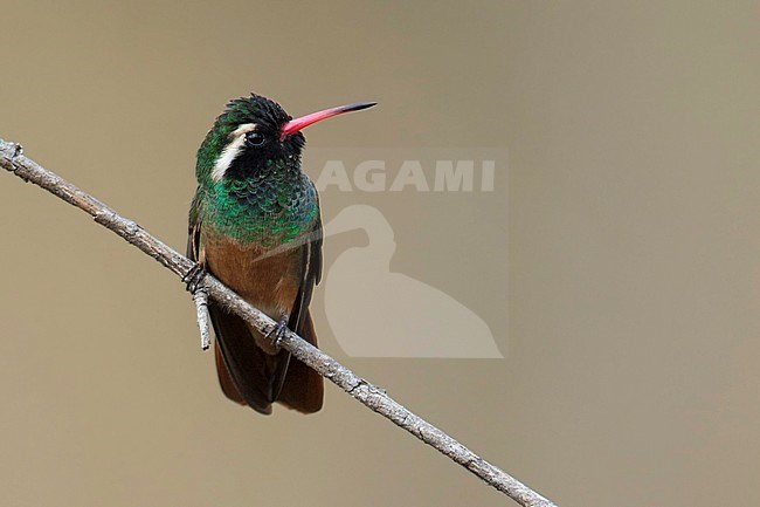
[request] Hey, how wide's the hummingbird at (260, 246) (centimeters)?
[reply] 3.2cm
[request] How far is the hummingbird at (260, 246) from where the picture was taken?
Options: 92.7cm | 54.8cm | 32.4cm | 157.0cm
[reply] 32.4cm
